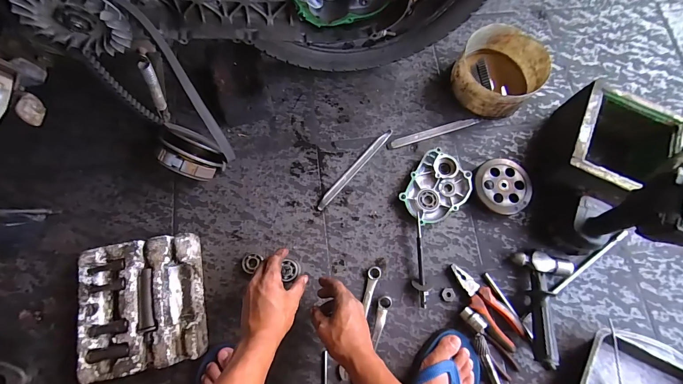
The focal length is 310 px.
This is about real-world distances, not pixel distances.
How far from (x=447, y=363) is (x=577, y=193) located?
0.393m

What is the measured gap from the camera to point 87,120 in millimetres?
642

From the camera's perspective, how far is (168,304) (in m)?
0.546

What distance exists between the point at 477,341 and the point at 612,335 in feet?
0.739

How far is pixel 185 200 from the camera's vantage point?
623mm

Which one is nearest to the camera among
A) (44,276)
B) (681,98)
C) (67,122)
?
(44,276)

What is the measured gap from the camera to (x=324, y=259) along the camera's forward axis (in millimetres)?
604

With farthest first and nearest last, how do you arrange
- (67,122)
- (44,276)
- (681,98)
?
(681,98), (67,122), (44,276)

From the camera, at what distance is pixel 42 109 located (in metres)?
0.418

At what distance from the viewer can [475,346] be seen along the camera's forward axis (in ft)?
1.794

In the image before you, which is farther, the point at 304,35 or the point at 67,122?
the point at 67,122

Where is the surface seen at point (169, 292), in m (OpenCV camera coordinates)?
(-0.307, 0.179, 0.556)

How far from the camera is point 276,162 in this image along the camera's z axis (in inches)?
25.63

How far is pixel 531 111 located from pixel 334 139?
448 mm

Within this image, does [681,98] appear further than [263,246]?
Yes

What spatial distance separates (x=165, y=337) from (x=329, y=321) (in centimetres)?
28.2

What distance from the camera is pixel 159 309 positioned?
524 millimetres

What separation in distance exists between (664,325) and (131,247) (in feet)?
3.229

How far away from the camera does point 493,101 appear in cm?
63.0

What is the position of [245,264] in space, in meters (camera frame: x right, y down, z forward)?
(-0.181, 0.137, 0.589)

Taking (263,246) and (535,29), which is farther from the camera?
(535,29)

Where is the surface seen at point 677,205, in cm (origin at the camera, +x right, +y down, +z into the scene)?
(43.1, 1.8, 39.9)

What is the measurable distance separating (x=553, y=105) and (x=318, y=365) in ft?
2.419
